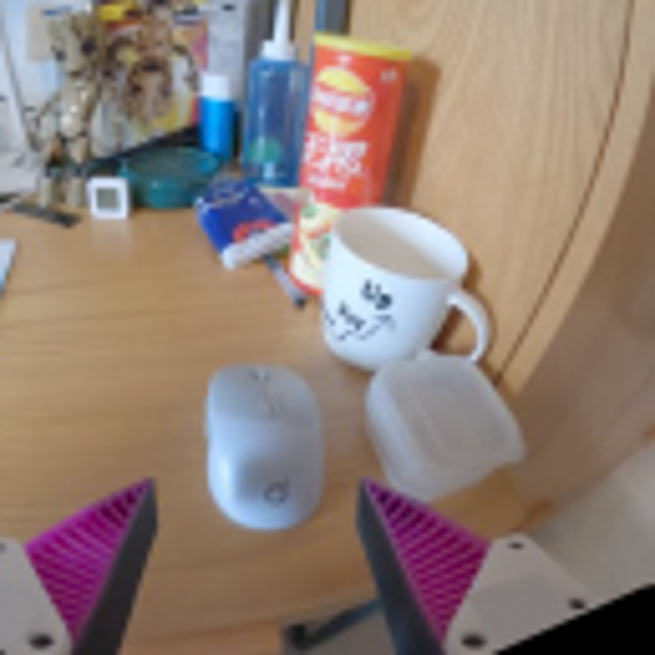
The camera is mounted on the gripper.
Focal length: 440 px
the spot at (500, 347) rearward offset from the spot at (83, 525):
18.1 centimeters
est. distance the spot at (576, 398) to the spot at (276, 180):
40.6 centimeters
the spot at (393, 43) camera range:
32.8 centimeters
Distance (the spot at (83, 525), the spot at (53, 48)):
51.7 centimeters
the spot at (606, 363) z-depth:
31.7 centimeters
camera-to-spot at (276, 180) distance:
51.4 centimeters
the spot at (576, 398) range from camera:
33.8 centimeters
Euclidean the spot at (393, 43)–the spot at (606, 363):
32.4 centimeters
